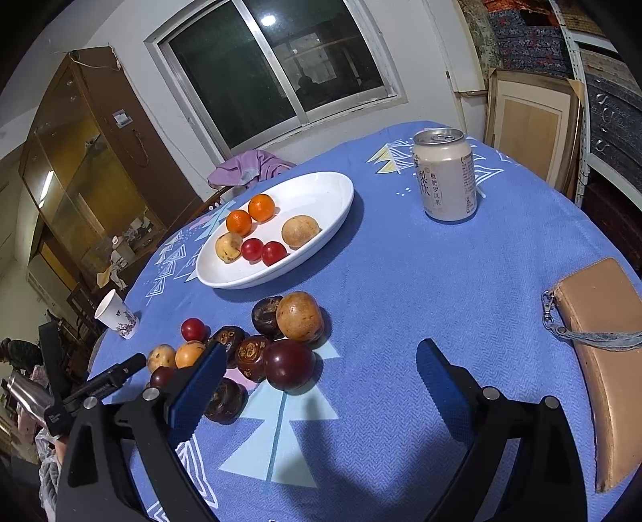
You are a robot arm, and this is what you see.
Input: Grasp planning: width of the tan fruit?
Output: 3.5 centimetres
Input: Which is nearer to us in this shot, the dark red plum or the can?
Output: the dark red plum
